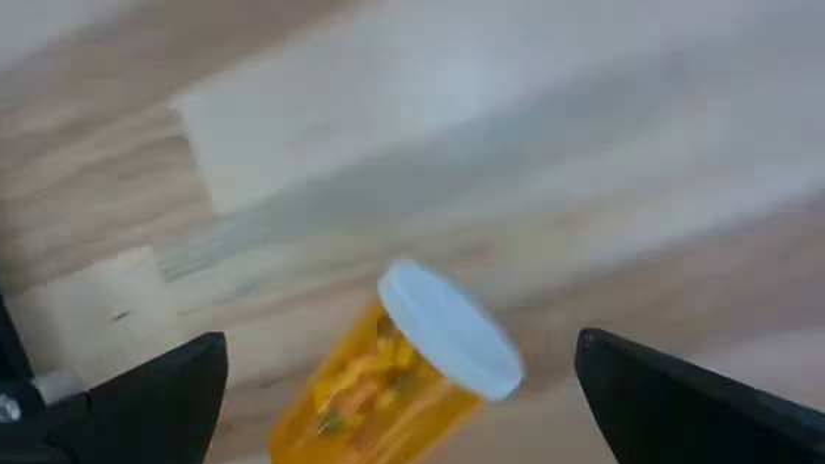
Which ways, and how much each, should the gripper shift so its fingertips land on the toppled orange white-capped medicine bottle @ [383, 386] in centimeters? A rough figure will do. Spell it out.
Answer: zero centimetres left / two centimetres down / one centimetre forward
